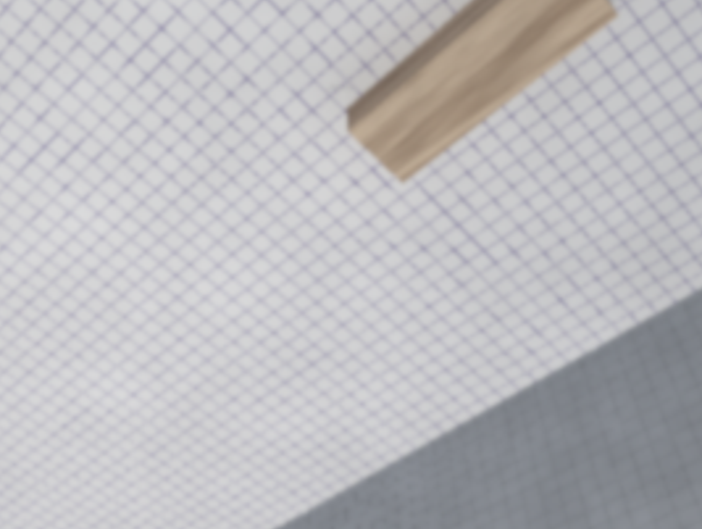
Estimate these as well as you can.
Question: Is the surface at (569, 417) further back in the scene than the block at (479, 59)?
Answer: yep

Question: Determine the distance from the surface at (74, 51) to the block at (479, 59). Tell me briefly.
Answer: Looks like 15.8 centimetres.

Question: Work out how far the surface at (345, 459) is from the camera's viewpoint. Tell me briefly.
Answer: 52.0 centimetres from the camera.

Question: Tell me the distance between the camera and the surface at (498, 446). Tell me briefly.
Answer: Somewhere near 98.6 centimetres.

